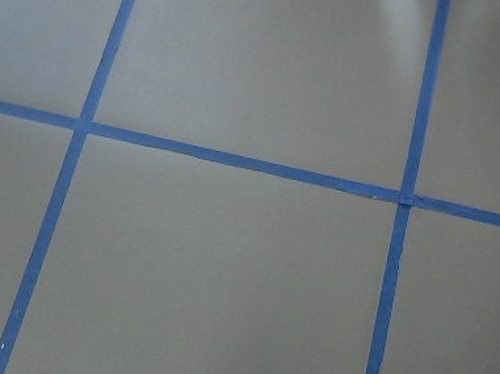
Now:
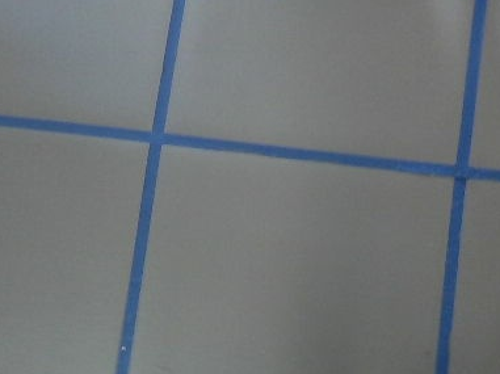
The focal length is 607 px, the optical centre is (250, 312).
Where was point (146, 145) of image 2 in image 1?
[70, 131]
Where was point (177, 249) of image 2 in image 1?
[84, 243]
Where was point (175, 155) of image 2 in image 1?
[99, 146]
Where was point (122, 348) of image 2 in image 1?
[1, 347]
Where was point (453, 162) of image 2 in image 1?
[398, 186]
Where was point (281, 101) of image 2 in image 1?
[221, 106]
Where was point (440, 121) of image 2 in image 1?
[386, 146]
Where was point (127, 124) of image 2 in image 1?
[52, 107]
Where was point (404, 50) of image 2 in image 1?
[355, 74]
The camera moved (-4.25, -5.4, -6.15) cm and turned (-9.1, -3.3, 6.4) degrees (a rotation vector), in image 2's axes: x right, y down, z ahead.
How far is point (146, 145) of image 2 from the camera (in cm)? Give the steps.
In image 1: (70, 131)
Lens distortion: small
With the camera's turn undone = (70, 131) rotated by (9.1, 3.3, -6.4) degrees = (73, 45)
Shift in y = 45 − 145 = -100 px
Pixels from centre = 45 − 312 = -267 px
Depth = (focal length × move down − pixels from centre × move ahead) ÷ shift = (607 × (-5.4) − (-267) × (-6.15)) ÷ (-100) = (-3277.8 − 1642.05) ÷ (-100) = -4919.85 ÷ (-100) = 49.2 cm
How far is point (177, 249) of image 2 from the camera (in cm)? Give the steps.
In image 1: (84, 243)
Lens distortion: small
With the camera's turn undone = (84, 243) rotated by (9.1, 3.3, -6.4) degrees = (105, 162)
Shift in y = 162 − 249 = -87 px
Pixels from centre = 162 − 312 = -150 px
Depth = (focal length × move down − pixels from centre × move ahead) ÷ shift = (607 × (-5.4) − (-150) × (-6.15)) ÷ (-87) = (-3277.8 − 922.5) ÷ (-87) = -4200.3 ÷ (-87) = 48.3 cm
